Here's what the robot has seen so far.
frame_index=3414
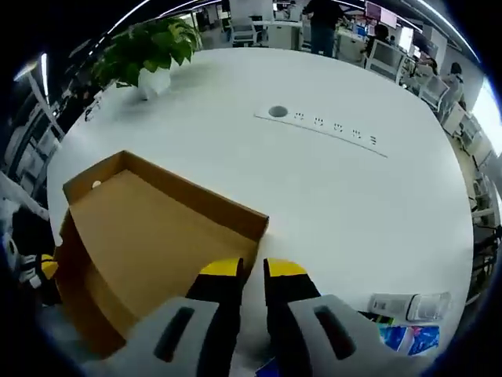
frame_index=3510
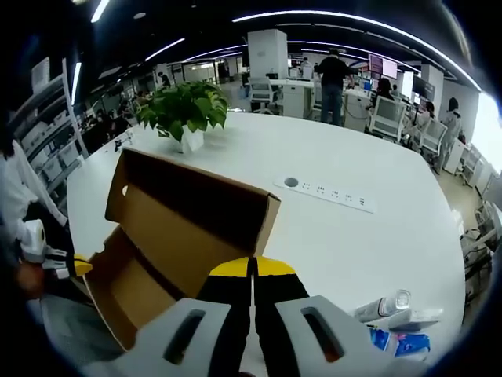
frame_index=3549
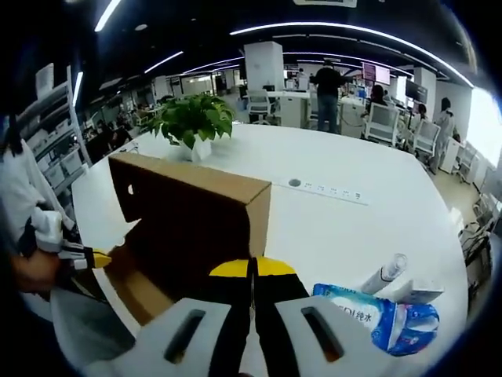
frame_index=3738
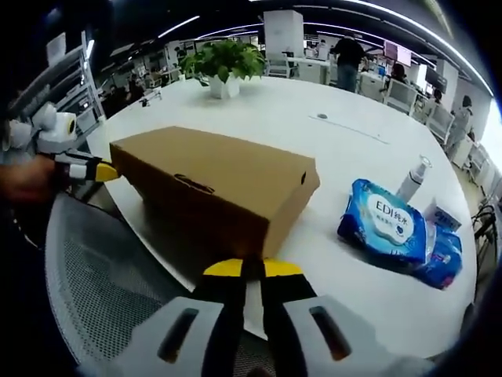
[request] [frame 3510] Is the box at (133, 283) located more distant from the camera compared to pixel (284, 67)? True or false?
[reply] False
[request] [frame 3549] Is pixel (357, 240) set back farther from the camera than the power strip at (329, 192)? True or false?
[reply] False
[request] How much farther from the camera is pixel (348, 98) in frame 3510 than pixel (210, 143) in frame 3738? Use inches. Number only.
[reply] 76.3
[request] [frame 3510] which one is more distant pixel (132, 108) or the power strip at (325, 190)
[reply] pixel (132, 108)
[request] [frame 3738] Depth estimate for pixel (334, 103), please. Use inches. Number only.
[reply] 24.1
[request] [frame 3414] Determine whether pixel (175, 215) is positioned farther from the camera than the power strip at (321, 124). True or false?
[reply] False
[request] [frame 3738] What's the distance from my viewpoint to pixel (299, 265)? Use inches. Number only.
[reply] 7.9
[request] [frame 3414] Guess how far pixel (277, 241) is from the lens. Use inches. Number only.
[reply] 7.7
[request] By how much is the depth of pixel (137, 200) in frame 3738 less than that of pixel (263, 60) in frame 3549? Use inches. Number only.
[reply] 155.3
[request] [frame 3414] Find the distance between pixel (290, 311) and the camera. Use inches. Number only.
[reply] 2.0
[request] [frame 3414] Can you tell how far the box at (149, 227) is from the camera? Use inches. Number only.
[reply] 7.2
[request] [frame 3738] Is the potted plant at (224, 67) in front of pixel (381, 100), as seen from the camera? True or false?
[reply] True
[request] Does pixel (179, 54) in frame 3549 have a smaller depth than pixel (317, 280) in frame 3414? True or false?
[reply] False
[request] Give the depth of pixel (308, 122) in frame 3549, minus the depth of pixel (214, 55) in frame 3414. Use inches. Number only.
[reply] 97.7
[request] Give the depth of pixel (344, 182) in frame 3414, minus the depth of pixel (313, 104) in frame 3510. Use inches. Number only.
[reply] -100.1
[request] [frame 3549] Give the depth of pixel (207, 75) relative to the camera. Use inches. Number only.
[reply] 218.8
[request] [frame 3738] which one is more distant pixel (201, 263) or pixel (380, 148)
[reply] pixel (380, 148)
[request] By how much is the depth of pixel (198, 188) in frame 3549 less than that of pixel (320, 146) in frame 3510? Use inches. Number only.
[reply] 20.3
